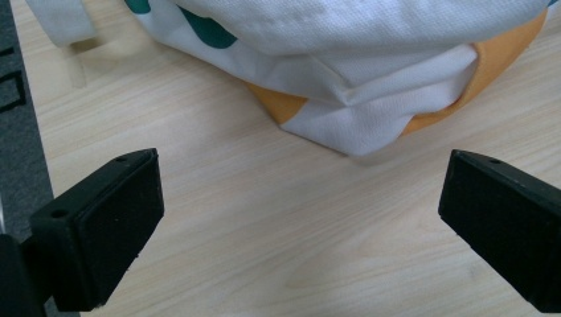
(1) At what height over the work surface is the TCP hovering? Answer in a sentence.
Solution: The drop is 57 millimetres.
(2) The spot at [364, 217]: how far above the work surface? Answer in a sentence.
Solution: It's 0 millimetres up.
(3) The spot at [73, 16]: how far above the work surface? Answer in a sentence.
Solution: It's 30 millimetres up.
